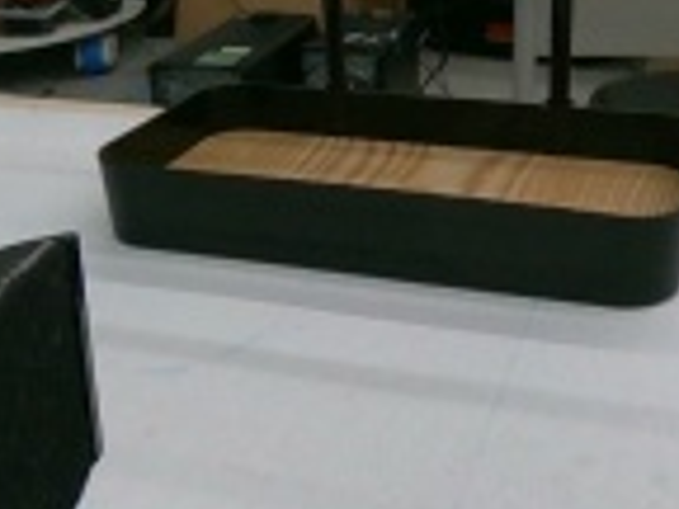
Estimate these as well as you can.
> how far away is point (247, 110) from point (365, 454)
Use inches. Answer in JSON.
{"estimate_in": 8.6}
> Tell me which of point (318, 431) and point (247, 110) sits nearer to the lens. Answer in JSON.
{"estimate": "point (318, 431)"}
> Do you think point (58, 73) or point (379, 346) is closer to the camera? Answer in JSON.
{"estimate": "point (379, 346)"}
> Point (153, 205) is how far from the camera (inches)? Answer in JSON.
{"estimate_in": 13.5}
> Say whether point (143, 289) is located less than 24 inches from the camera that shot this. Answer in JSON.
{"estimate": true}
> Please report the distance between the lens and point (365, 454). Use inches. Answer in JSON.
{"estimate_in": 9.5}
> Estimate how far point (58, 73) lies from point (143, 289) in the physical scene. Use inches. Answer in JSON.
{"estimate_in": 109.2}
